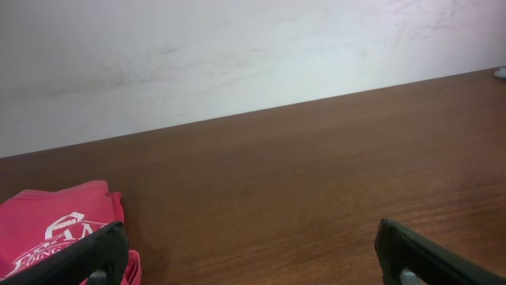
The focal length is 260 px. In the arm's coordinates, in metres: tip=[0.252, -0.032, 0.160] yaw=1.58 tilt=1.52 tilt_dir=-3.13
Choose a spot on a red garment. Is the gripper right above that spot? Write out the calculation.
Red garment: at (48, 218)
Spot straight below the gripper: below the image
Gap right in the image ≈ -0.256 m
Gap up in the image ≈ 0.151 m
Image right, in the arm's axes = (cos(yaw), sin(yaw)) = (cos(1.58), sin(1.58)) = (-0.009, 1.000)
Image up, in the arm's axes = (-sin(yaw), cos(yaw)) = (-1.000, -0.009)
Move = gap right * image right + gap up * image up = -0.256 * (-0.009, 1.000) + 0.151 * (-1.000, -0.009) = (-0.149, -0.257) m
New position = tip + move = (0.252, -0.032) + (-0.149, -0.257) = (0.103, -0.289) m
Distance to move = sqrt((-0.149)^2 + (-0.257)^2) = 0.297 m
Lined up (within 0.02 m)? 0.297 >= 0.02, so no
